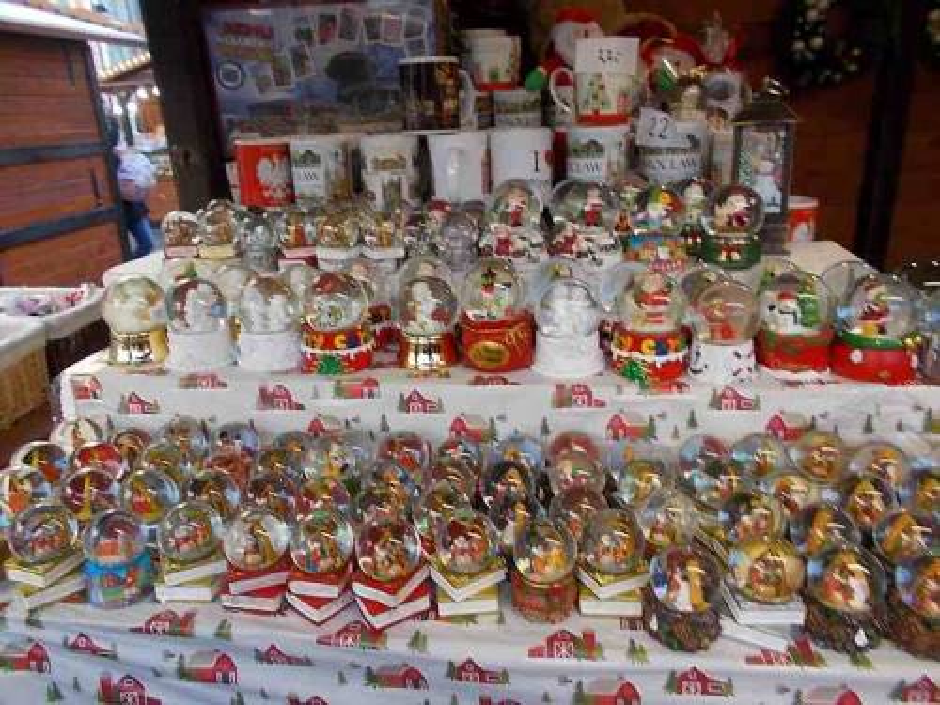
* **Euclidean the santa claus figurine at (x=563, y=44)–the snow globe with santa figure at (x=651, y=331):** 57.9 centimetres
* **closer one (the santa claus figurine at (x=563, y=44), the snow globe at (x=495, y=318)):** the snow globe
* **the snow globe at (x=495, y=318) distance from the snow globe with snowman figure at (x=568, y=331):** 6.8 centimetres
* **nearer item, the snow globe with santa figure at (x=651, y=331) vs point (x=245, y=102):** the snow globe with santa figure at (x=651, y=331)
* **distance camera to the snow globe with white base at (x=269, y=326):** 107.7 centimetres
* **point (x=294, y=59) → the snow globe with white base at (x=269, y=326) length:** 53.7 centimetres
